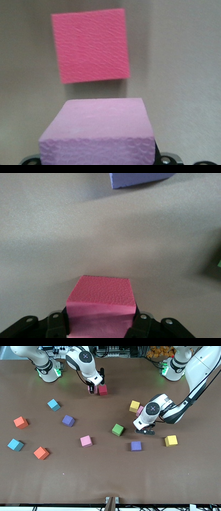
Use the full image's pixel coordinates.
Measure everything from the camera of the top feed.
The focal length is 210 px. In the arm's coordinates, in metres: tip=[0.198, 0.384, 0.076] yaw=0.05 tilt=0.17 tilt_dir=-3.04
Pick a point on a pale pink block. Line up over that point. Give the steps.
Pale pink block: pixel (98, 139)
Where the gripper would land: (104, 140)
Gap right in the image ≈ 0.009 m, ignoring height (the point only appears left of the landing spot because of the viewpoint)
Gap up in the image ≈ 0.027 m
Image right, in the arm's axes = (cos(yaw), sin(yaw)) = (cos(0.05), sin(0.05)) = (0.999, 0.050)
Image up, in the arm's axes = (-sin(yaw), cos(yaw)) = (-0.050, 0.999)
Move = gap right × image right + gap up × image up = 0.009 × (0.999, 0.050) + 0.027 × (-0.050, 0.999) = (0.008, 0.027) m
Target = tip + move = (0.198, 0.384) + (0.008, 0.027) = (0.206, 0.411) m
Distance to move = √(0.008² + 0.027²) = 0.028 m
Lined up before the move (within 0.02 m)? 0.028 ≥ 0.02, so no
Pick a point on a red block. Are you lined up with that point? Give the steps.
Red block: pixel (91, 45)
Where the gripper would land: (104, 140)
Gap right in the image ≈ -0.014 m
Gap up in the image ≈ 0.074 m
Image right, in the arm's axes = (cos(yaw), sin(yaw)) = (cos(0.05), sin(0.05)) = (0.999, 0.050)
Image up, in the arm's axes = (-sin(yaw), cos(yaw)) = (-0.050, 0.999)
Move = gap right × image right + gap up × image up = -0.014 × (0.999, 0.050) + 0.074 × (-0.050, 0.999) = (-0.018, 0.073) m
Target = tip + move = (0.198, 0.384) + (-0.018, 0.073) = (0.180, 0.457) m
Distance to move = √((-0.018)² + 0.073²) = 0.075 m
Lined up (within 0.02 m)? 0.075 ≥ 0.02, so no
